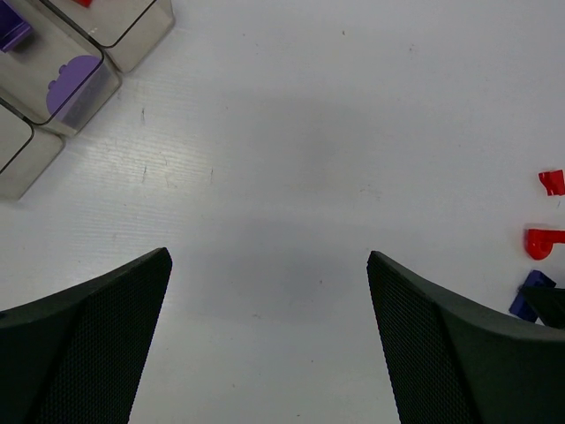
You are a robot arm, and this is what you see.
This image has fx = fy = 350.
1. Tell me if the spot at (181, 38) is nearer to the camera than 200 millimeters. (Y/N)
N
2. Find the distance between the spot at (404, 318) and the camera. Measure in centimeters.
10.5 centimeters
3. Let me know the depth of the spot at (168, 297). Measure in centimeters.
34.0 centimeters
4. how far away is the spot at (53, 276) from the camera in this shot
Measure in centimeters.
31.8 centimeters
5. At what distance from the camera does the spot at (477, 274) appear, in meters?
0.412 meters
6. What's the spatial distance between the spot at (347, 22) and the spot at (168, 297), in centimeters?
33.9 centimeters
